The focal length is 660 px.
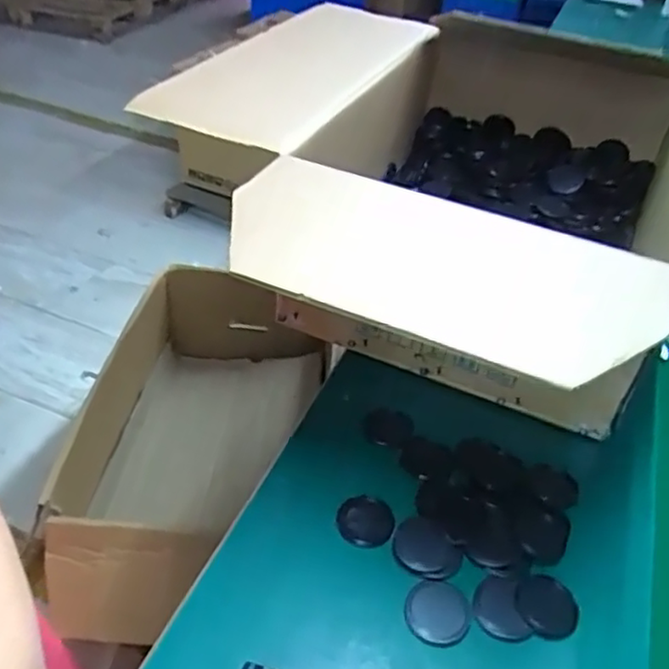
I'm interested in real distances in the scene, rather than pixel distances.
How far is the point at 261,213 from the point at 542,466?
39.5 cm

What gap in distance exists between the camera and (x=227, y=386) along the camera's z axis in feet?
4.674

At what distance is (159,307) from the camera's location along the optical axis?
1.445 metres

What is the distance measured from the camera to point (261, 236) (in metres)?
0.741

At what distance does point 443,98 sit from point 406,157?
20.9 centimetres

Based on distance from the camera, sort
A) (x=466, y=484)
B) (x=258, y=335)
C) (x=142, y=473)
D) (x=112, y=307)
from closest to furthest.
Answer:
(x=466, y=484), (x=142, y=473), (x=258, y=335), (x=112, y=307)

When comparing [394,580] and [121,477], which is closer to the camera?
[394,580]

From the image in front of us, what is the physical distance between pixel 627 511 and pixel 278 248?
439mm

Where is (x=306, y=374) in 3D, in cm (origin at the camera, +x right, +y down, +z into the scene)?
(-6.1, 8.7, 143.7)

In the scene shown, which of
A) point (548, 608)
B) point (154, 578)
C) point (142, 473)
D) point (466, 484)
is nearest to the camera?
point (548, 608)

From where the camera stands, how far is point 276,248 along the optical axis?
74.7 centimetres

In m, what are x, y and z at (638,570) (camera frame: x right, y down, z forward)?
(0.251, 0.195, 0.550)

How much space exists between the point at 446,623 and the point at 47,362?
1457 millimetres

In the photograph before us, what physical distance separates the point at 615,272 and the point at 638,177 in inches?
20.73

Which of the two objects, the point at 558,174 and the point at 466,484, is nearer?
the point at 466,484

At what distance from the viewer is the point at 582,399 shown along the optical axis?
0.685 metres

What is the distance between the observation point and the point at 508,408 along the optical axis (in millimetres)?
721

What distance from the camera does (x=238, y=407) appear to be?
1.348 metres

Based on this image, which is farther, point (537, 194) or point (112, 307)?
point (112, 307)

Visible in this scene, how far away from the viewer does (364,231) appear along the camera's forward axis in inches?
26.74

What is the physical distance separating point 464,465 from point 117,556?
583mm

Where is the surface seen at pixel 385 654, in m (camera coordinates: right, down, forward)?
(0.040, 0.247, 0.513)

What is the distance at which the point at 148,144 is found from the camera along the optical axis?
8.537 feet
